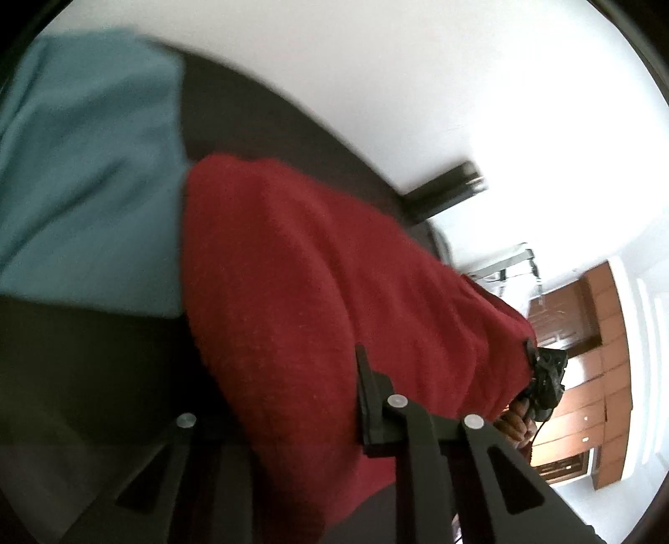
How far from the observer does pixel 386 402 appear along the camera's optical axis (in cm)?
8.3

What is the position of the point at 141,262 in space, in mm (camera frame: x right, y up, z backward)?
(-93, 11, -103)

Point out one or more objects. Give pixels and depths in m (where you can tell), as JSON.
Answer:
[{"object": "red knitted garment", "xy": [314, 293]}, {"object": "teal cloth", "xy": [84, 167]}, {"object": "dark table", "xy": [259, 121], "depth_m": 0.227}]

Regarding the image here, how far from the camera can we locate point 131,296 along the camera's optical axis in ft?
0.323

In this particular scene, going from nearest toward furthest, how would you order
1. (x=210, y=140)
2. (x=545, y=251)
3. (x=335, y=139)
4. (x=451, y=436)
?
(x=451, y=436) → (x=210, y=140) → (x=335, y=139) → (x=545, y=251)

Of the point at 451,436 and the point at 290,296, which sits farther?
the point at 290,296

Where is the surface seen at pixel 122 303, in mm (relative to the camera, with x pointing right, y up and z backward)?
(-99, -9, -94)

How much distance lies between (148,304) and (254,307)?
0.067 m

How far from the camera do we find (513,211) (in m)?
0.629

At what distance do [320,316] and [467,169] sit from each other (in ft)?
1.612

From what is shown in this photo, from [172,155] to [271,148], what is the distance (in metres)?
0.124

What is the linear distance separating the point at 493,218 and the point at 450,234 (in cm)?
15.9

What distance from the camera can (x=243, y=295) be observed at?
93mm

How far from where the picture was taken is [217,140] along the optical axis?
0.597 ft

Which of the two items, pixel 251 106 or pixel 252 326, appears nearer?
pixel 252 326

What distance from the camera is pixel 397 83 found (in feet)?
0.876

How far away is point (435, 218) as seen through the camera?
63.7 cm

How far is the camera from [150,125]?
10.4 cm
